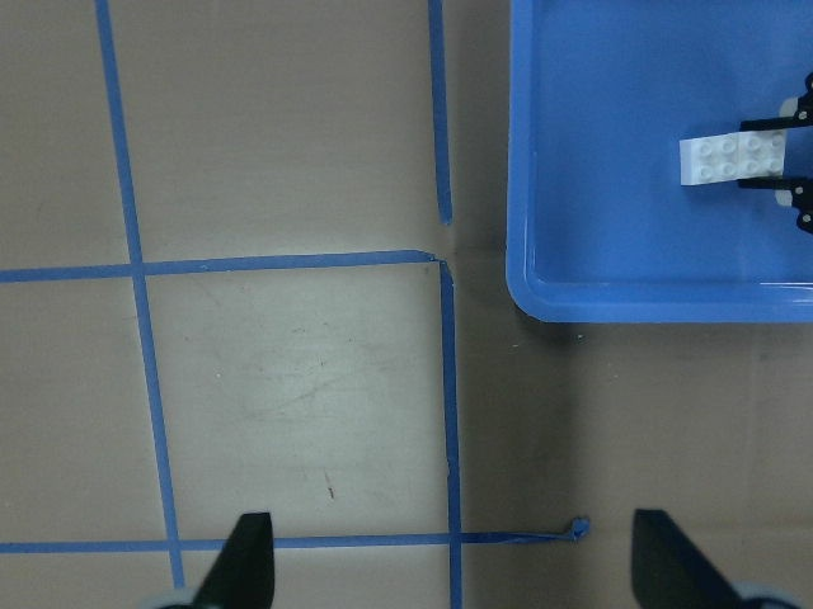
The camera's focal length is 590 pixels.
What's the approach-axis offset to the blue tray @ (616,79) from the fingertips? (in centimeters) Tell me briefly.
I'd say 29.1 cm.
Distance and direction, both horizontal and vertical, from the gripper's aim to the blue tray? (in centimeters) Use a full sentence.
Move the gripper 13.5 cm to the right and 19.1 cm up.
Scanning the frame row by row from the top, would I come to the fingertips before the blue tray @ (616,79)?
No.
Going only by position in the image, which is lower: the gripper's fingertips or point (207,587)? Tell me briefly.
In the image, point (207,587) appears lower than the gripper's fingertips.
